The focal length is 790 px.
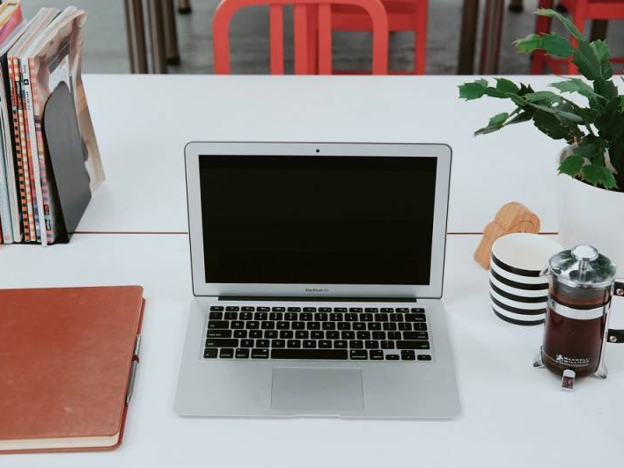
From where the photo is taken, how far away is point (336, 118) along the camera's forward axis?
1630 millimetres

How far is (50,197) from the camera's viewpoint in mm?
1215

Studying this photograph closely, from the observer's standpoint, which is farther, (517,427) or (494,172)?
(494,172)

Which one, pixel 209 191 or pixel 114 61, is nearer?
pixel 209 191

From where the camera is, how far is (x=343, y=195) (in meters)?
1.06

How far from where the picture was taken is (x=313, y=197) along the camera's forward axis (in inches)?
41.6

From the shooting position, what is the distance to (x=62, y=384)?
3.04 ft

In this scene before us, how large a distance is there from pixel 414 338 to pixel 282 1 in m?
1.05

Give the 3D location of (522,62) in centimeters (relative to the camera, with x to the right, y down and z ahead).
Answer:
(108, -89, 410)

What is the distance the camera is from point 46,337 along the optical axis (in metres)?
1.00

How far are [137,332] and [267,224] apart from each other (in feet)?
0.73

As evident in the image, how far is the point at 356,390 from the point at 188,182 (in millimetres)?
351

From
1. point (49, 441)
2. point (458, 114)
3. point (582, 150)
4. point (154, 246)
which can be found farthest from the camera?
point (458, 114)

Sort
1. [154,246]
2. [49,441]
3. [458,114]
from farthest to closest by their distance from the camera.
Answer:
[458,114] > [154,246] > [49,441]

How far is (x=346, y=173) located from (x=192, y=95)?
792 mm

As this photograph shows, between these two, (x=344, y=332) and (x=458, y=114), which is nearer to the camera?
(x=344, y=332)

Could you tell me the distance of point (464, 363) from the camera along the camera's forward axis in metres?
1.00

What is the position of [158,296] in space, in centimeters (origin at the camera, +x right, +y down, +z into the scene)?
(-22, 9, 113)

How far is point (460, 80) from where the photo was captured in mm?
1797

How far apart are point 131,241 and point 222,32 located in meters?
0.74

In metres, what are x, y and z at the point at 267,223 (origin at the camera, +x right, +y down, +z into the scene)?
(-0.06, -0.01, 1.07)

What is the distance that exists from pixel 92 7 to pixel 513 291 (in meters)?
4.32

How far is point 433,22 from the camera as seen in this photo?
185 inches
